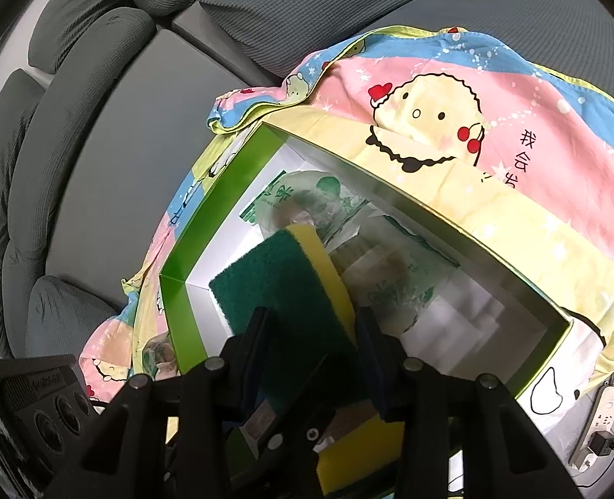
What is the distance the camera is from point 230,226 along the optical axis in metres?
0.277

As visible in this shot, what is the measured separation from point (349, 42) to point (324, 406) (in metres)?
0.417

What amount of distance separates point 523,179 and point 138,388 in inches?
9.97

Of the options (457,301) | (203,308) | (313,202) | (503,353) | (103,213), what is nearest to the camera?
(503,353)

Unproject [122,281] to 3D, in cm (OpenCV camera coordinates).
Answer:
(-53.3, 9.1, 61.9)

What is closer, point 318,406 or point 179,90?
point 318,406

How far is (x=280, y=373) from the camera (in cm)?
11.9

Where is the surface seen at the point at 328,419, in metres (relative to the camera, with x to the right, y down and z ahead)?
(0.008, 0.064, 0.084)

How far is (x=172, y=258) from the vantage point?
26.0cm

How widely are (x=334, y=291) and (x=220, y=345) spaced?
17.5cm

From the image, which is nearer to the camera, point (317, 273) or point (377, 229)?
point (317, 273)

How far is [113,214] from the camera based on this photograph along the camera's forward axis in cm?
53.3

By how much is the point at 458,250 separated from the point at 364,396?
3.34 inches

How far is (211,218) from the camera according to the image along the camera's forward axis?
26.1 cm

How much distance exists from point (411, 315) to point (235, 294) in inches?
3.81

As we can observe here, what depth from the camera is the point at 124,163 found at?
49.0 centimetres

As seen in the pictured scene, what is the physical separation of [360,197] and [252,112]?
0.339m

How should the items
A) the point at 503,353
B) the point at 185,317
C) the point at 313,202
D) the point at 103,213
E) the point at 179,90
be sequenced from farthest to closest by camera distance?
the point at 103,213 → the point at 179,90 → the point at 185,317 → the point at 313,202 → the point at 503,353

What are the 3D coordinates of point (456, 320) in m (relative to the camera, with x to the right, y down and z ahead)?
(0.093, 0.044, 0.140)

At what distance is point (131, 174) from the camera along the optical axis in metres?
0.508

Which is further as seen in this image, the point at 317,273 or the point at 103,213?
the point at 103,213

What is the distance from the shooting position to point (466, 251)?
10.7cm

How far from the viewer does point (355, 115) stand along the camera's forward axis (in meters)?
0.300
